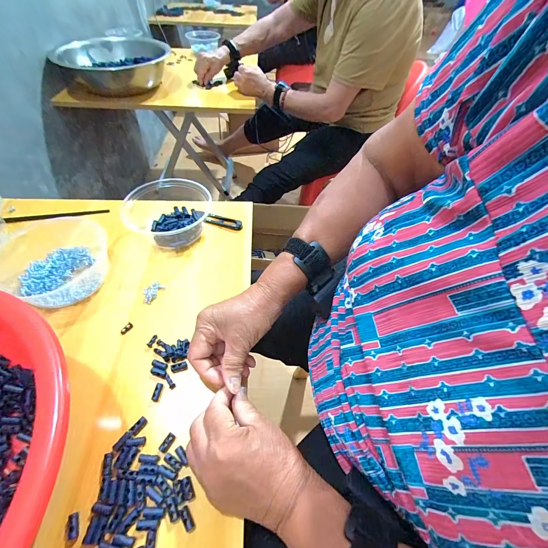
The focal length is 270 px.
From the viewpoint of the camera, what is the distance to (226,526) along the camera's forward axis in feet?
0.82

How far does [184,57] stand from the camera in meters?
1.02

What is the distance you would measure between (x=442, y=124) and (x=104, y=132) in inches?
46.02

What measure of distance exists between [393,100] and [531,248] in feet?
3.12

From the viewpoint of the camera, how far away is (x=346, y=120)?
87.2 centimetres

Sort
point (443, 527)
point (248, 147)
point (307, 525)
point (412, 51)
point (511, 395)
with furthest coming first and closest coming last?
point (248, 147)
point (412, 51)
point (307, 525)
point (443, 527)
point (511, 395)

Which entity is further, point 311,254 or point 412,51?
point 412,51

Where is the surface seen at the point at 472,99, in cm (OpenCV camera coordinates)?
(12.6, -11.1, 17.3)

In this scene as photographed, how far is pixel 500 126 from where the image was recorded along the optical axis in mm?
156

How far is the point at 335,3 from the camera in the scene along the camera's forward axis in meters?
0.78

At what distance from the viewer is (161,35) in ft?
4.84

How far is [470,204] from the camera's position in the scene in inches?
6.24

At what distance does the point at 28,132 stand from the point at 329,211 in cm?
82.5

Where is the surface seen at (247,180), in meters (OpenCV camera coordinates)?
(-0.140, -0.500, 1.455)

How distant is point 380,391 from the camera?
205 mm

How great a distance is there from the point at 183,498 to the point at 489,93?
1.299 feet

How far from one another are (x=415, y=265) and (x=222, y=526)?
11.18 inches

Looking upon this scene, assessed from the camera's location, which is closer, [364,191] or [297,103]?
[364,191]

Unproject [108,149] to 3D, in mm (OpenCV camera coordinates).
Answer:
(-624, -471, 1031)

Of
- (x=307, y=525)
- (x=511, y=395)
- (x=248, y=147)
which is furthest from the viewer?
(x=248, y=147)

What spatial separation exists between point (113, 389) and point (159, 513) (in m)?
0.14

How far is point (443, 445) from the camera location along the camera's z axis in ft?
0.54

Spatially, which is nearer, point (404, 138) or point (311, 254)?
point (404, 138)
